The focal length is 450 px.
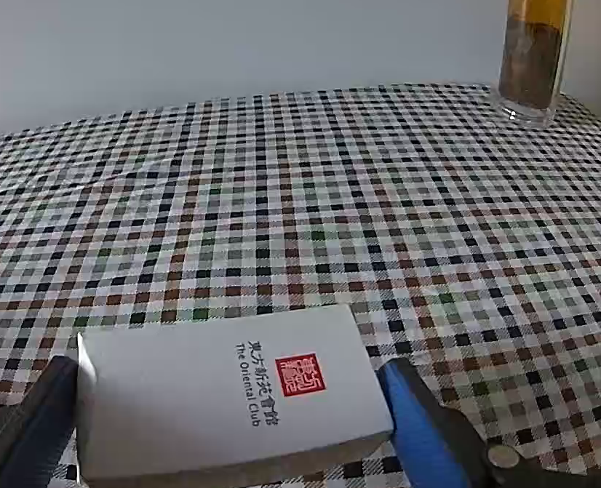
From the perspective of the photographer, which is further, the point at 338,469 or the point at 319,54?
the point at 319,54

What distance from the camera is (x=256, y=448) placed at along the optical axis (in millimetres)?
92

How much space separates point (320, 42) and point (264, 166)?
14.7 centimetres

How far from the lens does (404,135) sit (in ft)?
1.023

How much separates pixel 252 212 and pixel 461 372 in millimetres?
135

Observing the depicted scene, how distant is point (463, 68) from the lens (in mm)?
384

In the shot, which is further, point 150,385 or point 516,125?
point 516,125

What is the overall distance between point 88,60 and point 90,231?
18.5 cm

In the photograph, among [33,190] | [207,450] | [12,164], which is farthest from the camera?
[12,164]

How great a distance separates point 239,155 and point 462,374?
19.5 cm

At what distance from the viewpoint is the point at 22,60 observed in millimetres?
304

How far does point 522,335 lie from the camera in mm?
177

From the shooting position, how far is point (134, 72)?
0.335 meters

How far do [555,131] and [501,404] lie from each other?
28.2 cm

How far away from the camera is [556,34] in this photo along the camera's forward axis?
11.55 inches

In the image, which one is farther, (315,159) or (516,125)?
(516,125)

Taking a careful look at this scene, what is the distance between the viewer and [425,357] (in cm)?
17.0

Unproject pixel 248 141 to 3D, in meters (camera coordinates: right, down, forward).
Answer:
(-0.035, -0.071, 0.303)

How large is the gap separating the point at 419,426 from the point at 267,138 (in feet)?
0.812

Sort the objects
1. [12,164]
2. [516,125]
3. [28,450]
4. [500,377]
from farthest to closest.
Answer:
[516,125] → [12,164] → [500,377] → [28,450]

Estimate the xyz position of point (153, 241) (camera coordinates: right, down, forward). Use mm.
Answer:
(-75, -1, 220)

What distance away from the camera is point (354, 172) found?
27.1 cm

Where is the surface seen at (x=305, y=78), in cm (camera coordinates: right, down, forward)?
(0.7, -14.2, 36.5)
